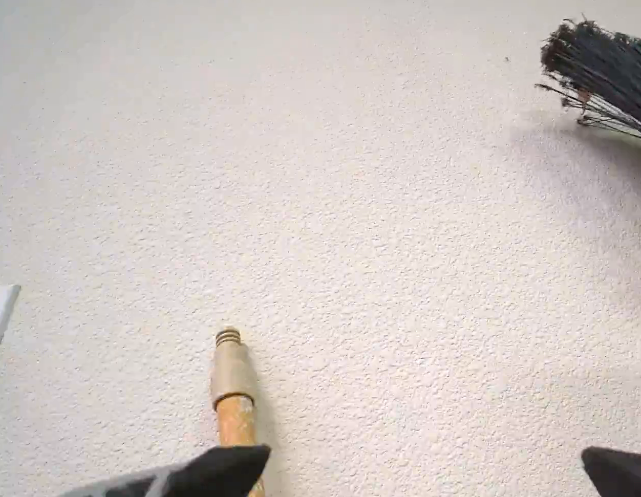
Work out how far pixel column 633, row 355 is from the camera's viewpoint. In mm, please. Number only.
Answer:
359
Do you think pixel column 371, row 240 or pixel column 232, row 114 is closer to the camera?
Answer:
pixel column 371, row 240
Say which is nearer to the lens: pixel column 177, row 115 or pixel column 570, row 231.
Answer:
pixel column 570, row 231
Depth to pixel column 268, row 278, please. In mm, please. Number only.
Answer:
449
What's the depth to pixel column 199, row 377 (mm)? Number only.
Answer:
398
